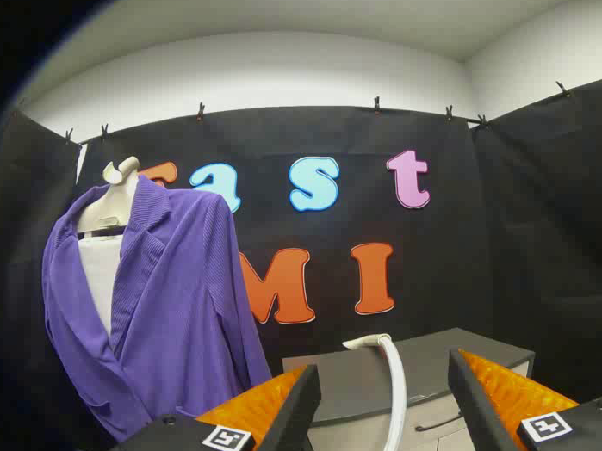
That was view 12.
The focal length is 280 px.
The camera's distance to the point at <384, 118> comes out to 127.6 cm.
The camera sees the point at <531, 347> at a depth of 82.6 cm.
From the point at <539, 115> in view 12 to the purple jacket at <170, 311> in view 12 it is 160.6 cm.
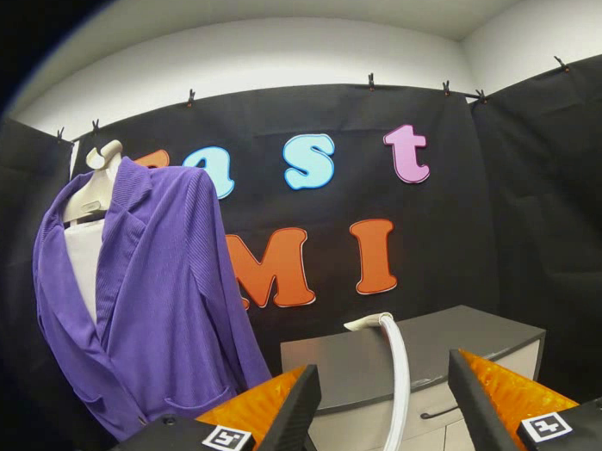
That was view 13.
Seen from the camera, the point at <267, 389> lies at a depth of 11.2 cm.
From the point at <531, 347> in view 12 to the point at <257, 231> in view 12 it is 134.0 cm.
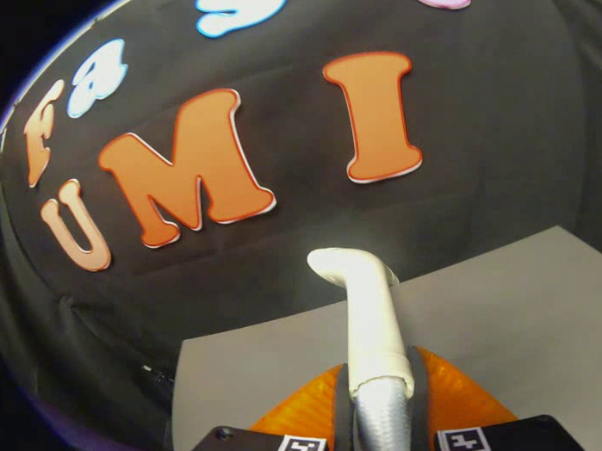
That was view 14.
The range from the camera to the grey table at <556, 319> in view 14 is 15.0 cm.
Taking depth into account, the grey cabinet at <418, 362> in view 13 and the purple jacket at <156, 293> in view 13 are 45.7 cm apart.
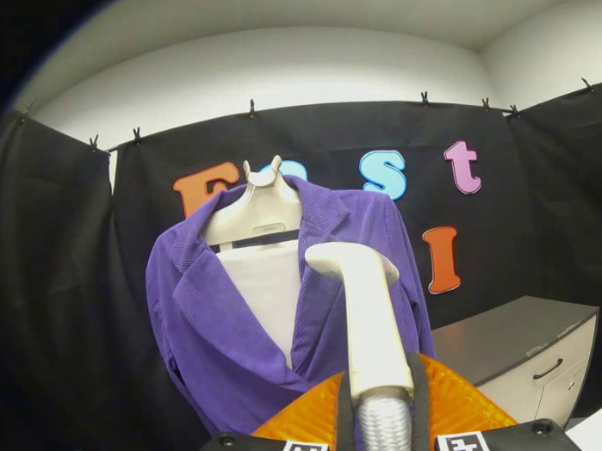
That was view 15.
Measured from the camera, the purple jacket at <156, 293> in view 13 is 36.6 cm away.
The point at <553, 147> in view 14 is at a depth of 52.7 cm.
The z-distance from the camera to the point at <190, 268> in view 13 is 38.6 cm.
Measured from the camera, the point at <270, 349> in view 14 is 24.4 cm away.
